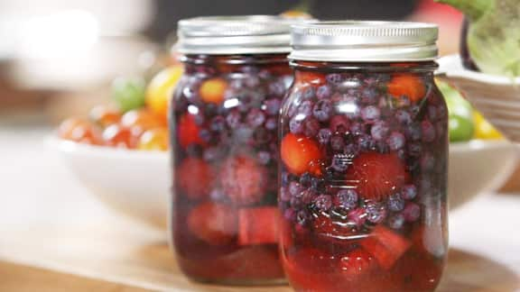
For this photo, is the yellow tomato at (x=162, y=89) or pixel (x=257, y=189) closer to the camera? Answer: Pixel (x=257, y=189).
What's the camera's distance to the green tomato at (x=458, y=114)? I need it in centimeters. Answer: 84 centimeters.
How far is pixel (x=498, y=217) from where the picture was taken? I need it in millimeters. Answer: 911 millimeters.
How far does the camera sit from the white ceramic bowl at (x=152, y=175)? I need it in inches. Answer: 33 inches.
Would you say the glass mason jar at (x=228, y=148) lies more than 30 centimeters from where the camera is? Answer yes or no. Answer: Yes.
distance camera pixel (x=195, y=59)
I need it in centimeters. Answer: 75 centimeters.
